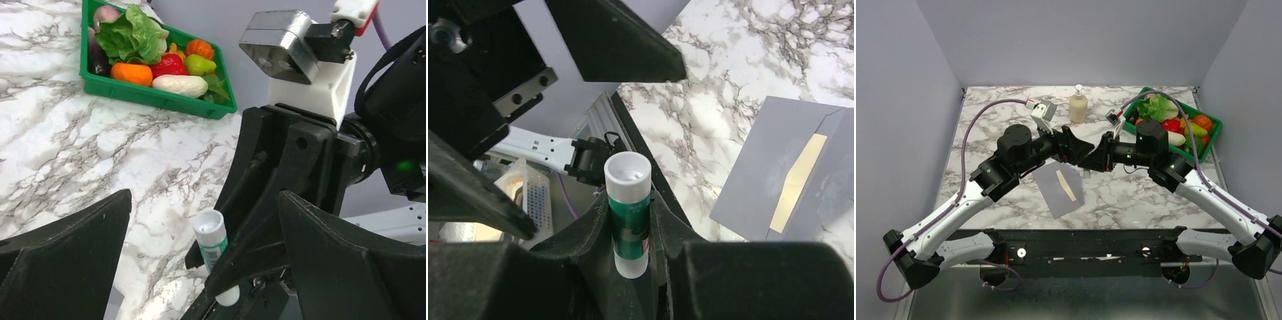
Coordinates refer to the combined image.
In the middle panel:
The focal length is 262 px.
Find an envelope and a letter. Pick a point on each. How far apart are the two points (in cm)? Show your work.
Envelope: pixel (768, 167), depth: about 39.1 cm
Letter: pixel (797, 183), depth: about 35.7 cm
Offset in the image plane: about 3.4 cm
Depth offset = 39.1 - 35.7 = 3.4 cm
Distance = sqrt(offset in the image plane^2 + depth offset^2) = sqrt(3.4^2 + 3.4^2) = 4.8 cm
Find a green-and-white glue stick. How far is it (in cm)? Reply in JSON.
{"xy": [627, 213], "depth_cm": 11.6}
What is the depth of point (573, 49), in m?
0.15
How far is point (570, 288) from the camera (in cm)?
6.1
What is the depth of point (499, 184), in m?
0.80
